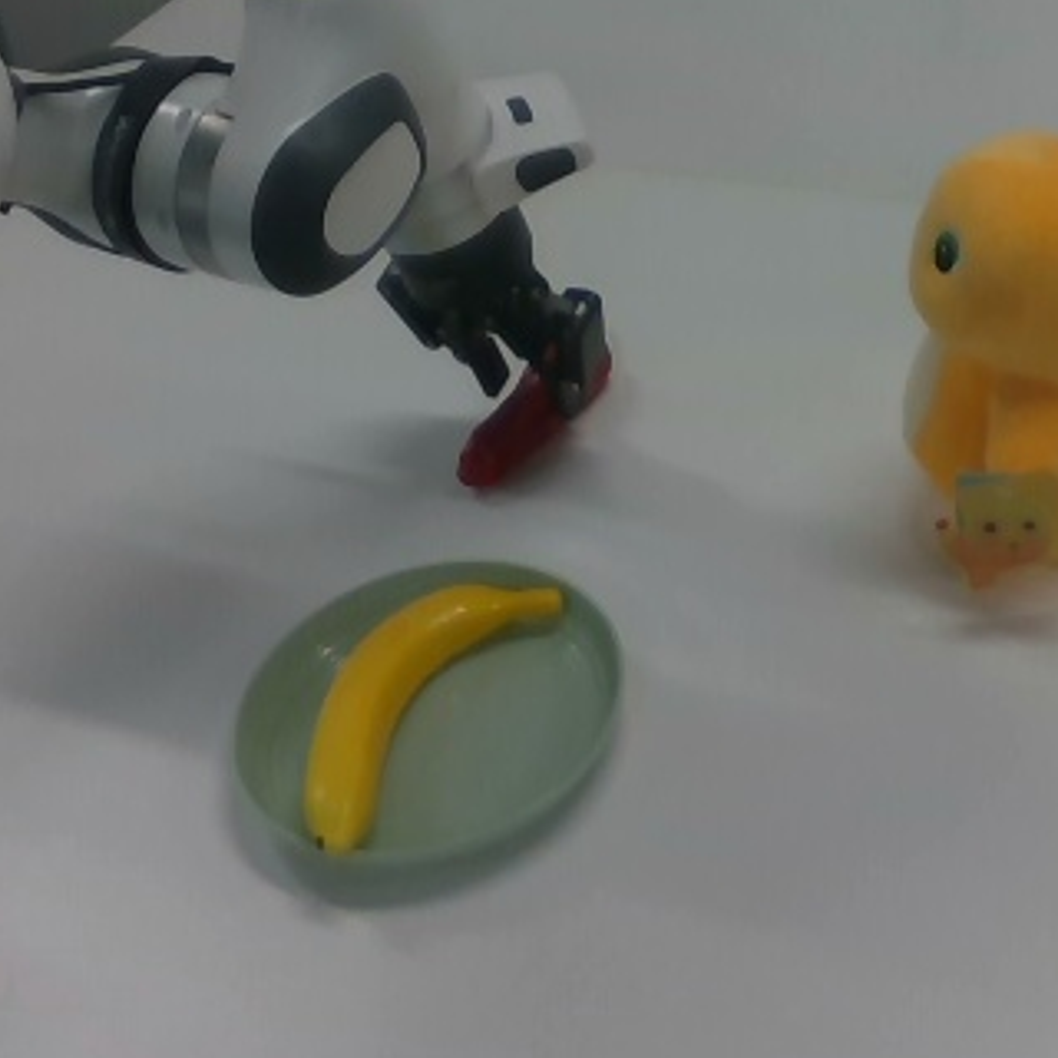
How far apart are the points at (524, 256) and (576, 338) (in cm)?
5.4
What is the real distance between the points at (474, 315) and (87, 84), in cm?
27.0
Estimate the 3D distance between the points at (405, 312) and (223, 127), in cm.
27.0
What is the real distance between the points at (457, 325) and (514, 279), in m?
0.07
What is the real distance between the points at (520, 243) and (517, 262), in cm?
1.1
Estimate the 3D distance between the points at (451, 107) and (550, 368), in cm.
20.0
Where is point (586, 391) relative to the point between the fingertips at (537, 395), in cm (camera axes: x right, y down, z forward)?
3.1, -0.3, -2.6
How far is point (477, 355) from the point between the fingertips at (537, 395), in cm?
4.4
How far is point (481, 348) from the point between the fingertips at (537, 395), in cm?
4.5
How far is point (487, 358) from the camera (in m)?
1.19
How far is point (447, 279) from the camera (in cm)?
106.2
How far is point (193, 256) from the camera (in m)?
0.93
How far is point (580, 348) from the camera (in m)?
1.10
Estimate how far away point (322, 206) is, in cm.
90.6
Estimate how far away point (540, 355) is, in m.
1.13
